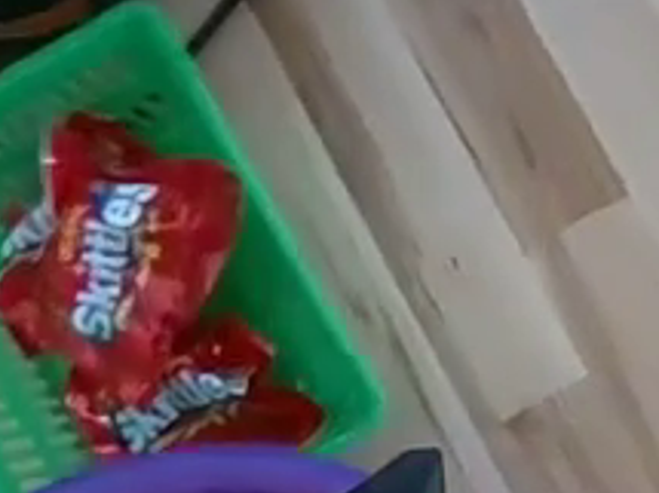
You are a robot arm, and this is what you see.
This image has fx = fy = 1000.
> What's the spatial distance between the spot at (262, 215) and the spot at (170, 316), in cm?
4.7 centimeters
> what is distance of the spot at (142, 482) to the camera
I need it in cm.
Somewhere near 22.4 centimeters.
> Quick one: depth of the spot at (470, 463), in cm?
It's 34.0 centimeters away.
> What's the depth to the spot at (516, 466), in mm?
Roughly 336 millimeters from the viewpoint.
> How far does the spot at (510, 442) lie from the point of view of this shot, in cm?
The depth is 33.8 centimeters.
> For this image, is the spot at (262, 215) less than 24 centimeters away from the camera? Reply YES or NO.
NO
